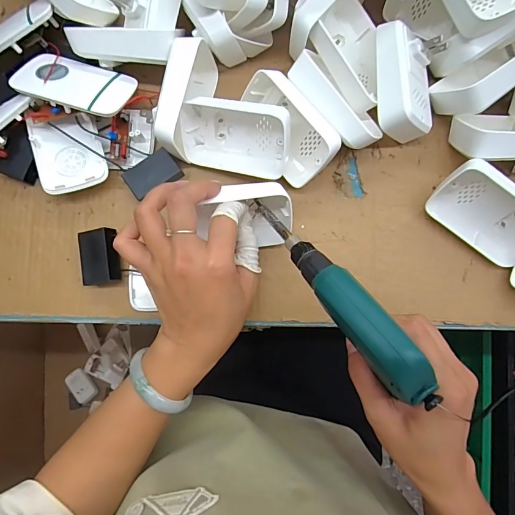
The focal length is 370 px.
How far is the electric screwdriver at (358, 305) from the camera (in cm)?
25.5
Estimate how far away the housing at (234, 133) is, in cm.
32.4
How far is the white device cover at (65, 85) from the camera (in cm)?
32.0
